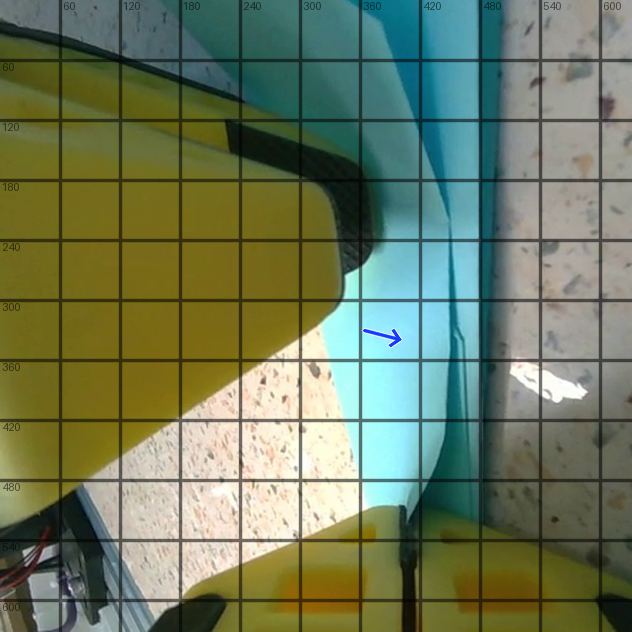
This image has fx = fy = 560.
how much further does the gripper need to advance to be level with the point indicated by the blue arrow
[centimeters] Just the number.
0.9
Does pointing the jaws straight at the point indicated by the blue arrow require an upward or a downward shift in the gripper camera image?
up
